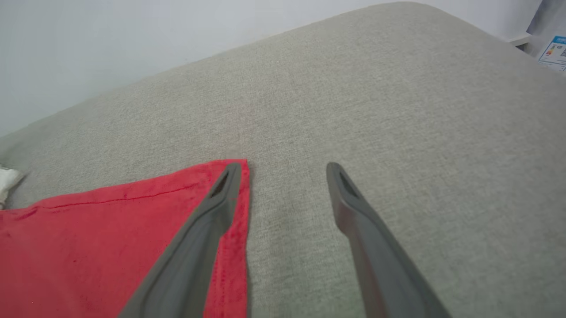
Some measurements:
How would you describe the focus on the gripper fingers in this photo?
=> Slightly soft and blurred.
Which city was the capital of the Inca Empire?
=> The capital of the Inca Empire was Cusco.
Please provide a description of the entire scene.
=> Two dark gripper fingers extend over a surface covered in plain greyish-beige fabric. A red cloth lies on the left side, and pale areas are visible beyond the edge of the surface. Part of a white object with blue markings appears at the upper right.
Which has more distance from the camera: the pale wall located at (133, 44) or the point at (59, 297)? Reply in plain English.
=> Farther: the pale wall located at (133, 44)
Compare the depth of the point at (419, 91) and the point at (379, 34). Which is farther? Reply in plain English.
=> It's the point at (379, 34).
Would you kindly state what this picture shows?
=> The picture shows a gripper's two dark fingers above a greyish-beige fabric surface with a red cloth lying on the left.
